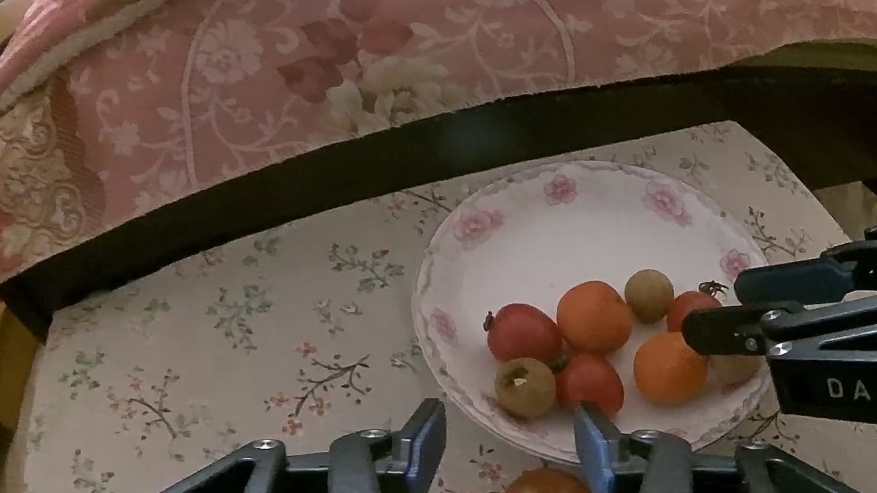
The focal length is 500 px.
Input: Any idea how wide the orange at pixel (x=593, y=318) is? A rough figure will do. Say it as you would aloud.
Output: Three centimetres
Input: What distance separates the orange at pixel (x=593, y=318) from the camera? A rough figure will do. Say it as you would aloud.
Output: Twenty-two centimetres
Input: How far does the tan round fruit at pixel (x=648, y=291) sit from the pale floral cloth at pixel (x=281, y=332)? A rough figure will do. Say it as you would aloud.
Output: Twenty centimetres
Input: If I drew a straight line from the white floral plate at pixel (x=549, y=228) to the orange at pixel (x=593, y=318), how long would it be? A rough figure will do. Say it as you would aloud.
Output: Eight centimetres
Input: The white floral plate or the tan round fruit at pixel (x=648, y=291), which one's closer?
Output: The tan round fruit
